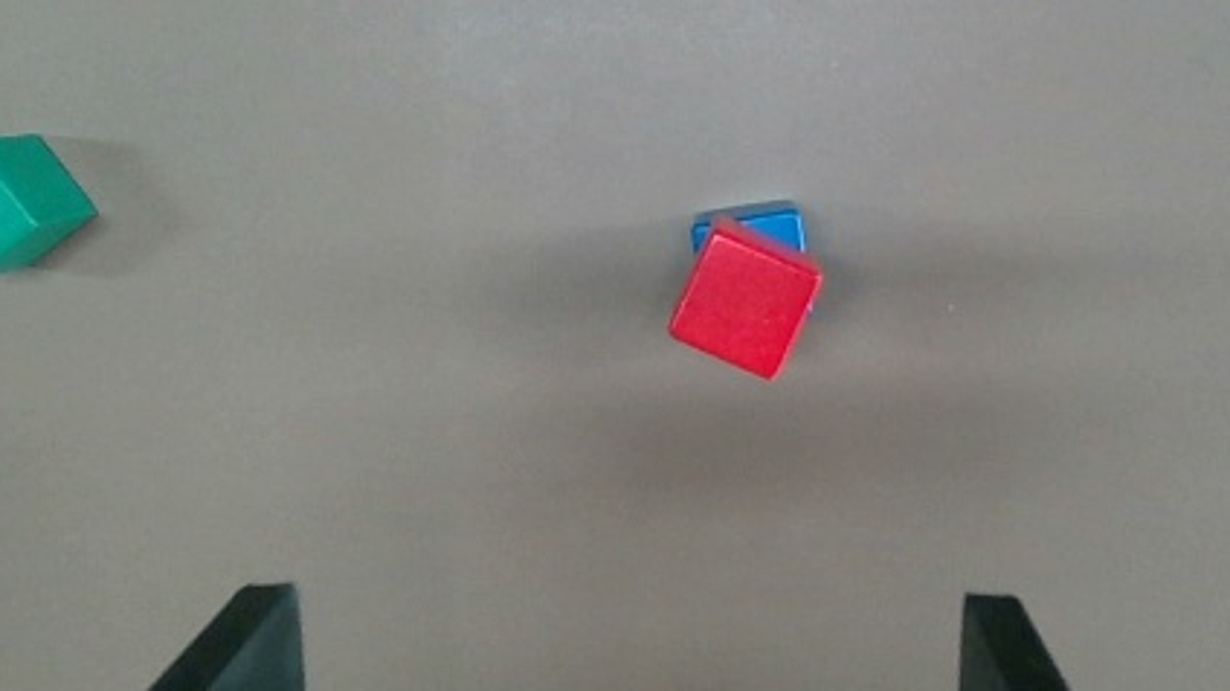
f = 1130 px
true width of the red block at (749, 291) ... 0.048 metres
